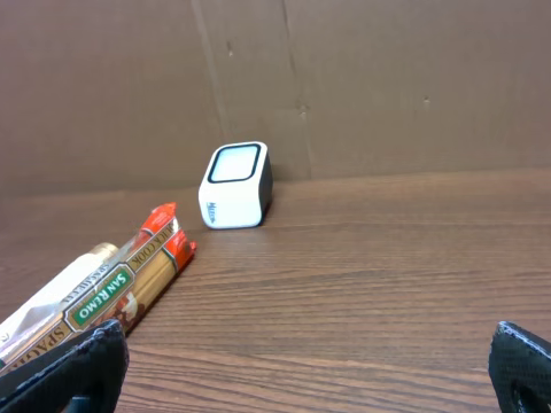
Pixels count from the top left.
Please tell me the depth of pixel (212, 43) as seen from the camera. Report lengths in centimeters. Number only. 60.1
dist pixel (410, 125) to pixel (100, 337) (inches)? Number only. 22.0
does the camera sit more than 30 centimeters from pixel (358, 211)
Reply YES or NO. YES
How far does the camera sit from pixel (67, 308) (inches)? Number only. 13.4
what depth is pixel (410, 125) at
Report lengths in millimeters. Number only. 562
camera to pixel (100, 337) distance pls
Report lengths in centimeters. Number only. 8.7
